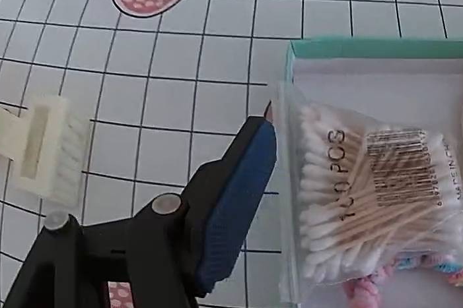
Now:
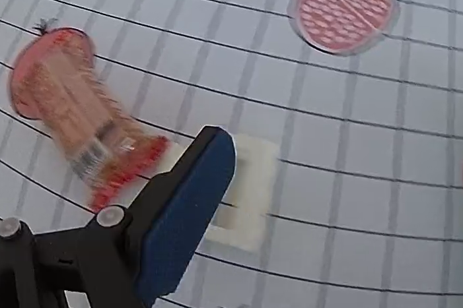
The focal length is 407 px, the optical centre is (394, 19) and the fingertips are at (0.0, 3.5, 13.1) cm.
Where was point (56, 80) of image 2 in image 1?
out of view
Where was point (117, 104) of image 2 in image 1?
out of view
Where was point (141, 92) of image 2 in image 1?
out of view
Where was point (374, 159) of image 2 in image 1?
[171, 112]
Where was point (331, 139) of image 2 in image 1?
[137, 97]
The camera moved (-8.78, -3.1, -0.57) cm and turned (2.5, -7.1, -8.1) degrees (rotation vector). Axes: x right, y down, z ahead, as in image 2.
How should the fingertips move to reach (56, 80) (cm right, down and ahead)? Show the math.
In image 1: out of view, so can't triangulate
Depth by eye: about 15.9 cm
Right of the camera: about -18.0 cm
Down from the camera: about 3.2 cm
Offset = (right, down, depth) - fingertips = (-18.0, 3.2, 15.9) - (0.0, 3.5, 13.1) = (-18.0, -0.3, 2.8) cm
Between the fingers? no
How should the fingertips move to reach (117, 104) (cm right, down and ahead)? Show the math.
In image 1: out of view, so can't triangulate
Depth by eye: about 16.9 cm
Right of the camera: about -14.1 cm
Down from the camera: about 4.4 cm
Offset = (right, down, depth) - fingertips = (-14.1, 4.4, 16.9) - (0.0, 3.5, 13.1) = (-14.1, 0.9, 3.8) cm
Between the fingers? no
